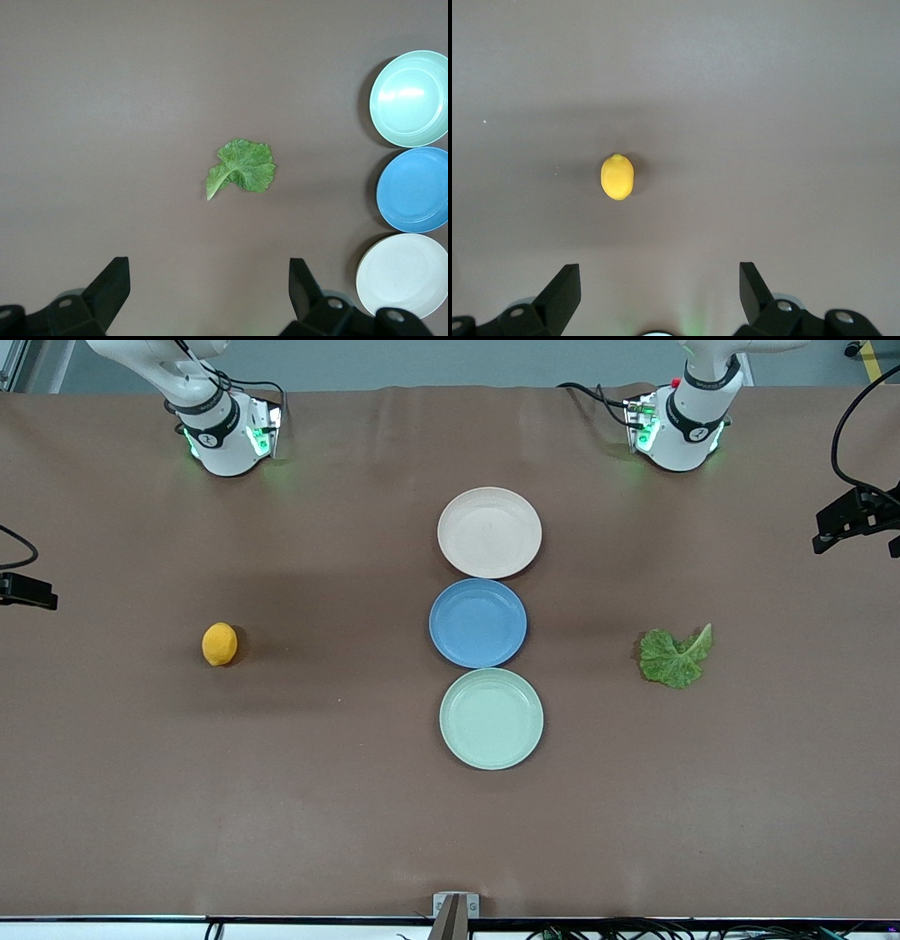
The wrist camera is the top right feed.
[request] distance from camera to the spot at (x=480, y=217)?
[reply] 57.6 cm
[request] Could you estimate how far the lemon seen at (x=618, y=177) is from the camera?
[reply] 50.7 cm
[request] what is distance of the spot at (x=453, y=248) to the camera
[reply] 59.8 cm
[request] The spot at (x=470, y=65) vs the spot at (x=792, y=232): is the first one nearer the camera?
[reply] yep
[request] Using depth, how far is the lemon seen at (x=618, y=177) from the spot at (x=496, y=226)?
[reply] 31.5 cm
